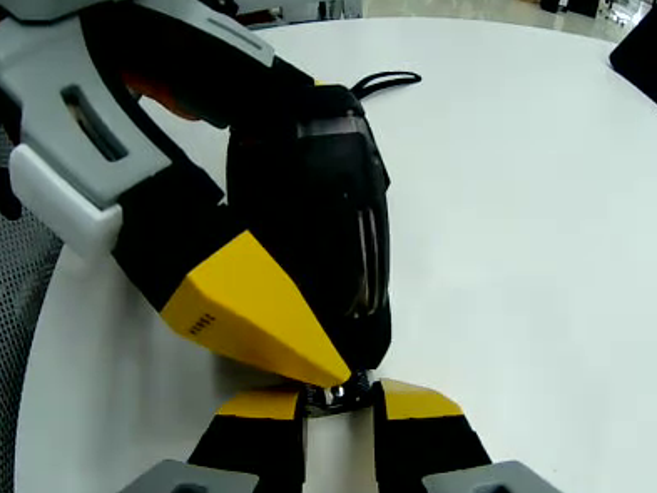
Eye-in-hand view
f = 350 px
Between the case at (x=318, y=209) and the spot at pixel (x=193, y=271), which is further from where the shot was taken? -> the case at (x=318, y=209)
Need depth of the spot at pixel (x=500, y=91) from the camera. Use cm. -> 26.1 cm
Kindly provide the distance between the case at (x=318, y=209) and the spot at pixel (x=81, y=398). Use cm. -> 14.3 cm
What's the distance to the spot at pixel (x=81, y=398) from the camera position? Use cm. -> 12.4 cm
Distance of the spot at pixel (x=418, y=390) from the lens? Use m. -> 0.101 m
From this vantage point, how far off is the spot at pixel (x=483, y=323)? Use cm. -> 14.1 cm
